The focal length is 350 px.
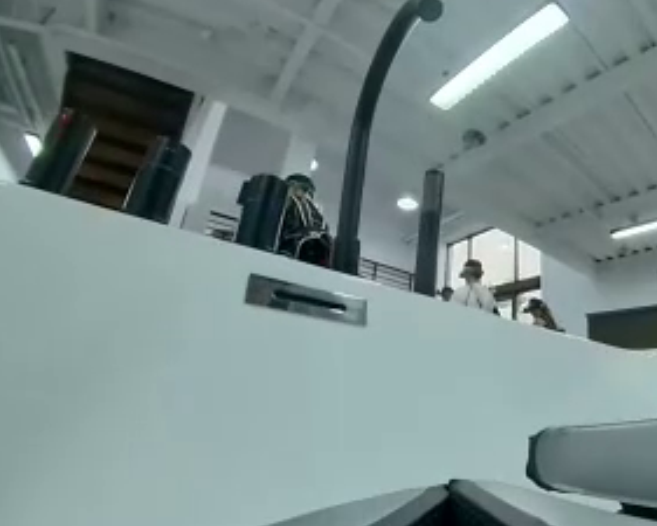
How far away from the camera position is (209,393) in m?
0.27

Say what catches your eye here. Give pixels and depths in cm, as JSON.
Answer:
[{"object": "dark faucet spout", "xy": [365, 115], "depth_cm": 43.6}, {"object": "overflow plate", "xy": [302, 302], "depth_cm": 31.9}]

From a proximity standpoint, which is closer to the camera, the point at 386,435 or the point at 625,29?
the point at 386,435

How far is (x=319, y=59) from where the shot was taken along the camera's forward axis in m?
2.85

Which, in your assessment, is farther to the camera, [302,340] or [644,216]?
[644,216]

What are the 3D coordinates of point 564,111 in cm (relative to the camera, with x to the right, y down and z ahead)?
(178.9, -130.5, 231.6)

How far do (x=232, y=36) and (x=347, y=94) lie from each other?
3.526 feet

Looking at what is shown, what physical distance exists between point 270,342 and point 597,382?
1.806 ft

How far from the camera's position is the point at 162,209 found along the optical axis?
326mm

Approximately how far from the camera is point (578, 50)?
6.368 ft

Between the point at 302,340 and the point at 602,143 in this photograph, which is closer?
the point at 302,340

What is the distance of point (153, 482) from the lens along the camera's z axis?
23.8 centimetres

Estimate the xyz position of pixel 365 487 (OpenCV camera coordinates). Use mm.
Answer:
(23, 203, 288)

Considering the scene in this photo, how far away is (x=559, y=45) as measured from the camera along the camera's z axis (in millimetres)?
1979

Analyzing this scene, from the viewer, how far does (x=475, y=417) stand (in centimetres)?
35.2

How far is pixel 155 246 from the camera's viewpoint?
0.948ft

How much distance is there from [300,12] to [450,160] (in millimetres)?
2061

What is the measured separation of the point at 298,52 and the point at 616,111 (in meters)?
2.64
